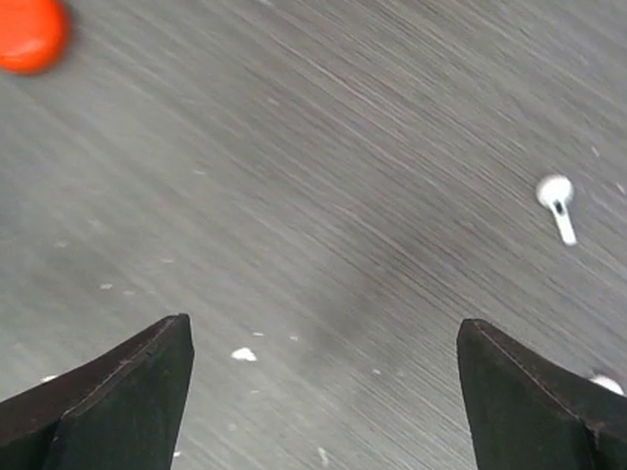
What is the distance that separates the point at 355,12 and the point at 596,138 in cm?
13.6

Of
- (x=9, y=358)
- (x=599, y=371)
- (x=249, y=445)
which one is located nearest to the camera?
(x=599, y=371)

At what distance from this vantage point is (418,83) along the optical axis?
11.75 inches

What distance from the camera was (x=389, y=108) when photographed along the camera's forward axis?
0.299m

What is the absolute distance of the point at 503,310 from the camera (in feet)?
0.931

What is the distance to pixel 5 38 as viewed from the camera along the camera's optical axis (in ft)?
1.018

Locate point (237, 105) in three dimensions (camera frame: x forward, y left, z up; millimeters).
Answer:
(311, 39, 67)

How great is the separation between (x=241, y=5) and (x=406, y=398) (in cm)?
22.0

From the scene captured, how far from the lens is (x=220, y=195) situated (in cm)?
30.8

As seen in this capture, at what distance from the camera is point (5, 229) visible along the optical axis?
32.3cm

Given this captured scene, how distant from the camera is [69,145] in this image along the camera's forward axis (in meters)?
0.322

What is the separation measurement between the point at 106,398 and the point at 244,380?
20.9cm

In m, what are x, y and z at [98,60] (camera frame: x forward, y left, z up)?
(0.324, 0.116, 0.094)

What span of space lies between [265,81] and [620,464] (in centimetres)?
27.4

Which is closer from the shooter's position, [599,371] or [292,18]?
[599,371]

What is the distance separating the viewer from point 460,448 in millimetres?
281

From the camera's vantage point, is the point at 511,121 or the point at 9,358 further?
the point at 9,358

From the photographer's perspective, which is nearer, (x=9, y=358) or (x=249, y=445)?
(x=249, y=445)

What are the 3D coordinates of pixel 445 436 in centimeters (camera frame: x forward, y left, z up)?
(28.2, -6.5, -9.9)

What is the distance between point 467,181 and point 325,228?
7.4 centimetres

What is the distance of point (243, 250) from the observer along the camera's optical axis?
304 millimetres

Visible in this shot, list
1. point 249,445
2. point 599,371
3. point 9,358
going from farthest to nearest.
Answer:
point 9,358 > point 249,445 > point 599,371

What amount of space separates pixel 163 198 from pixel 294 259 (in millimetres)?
77
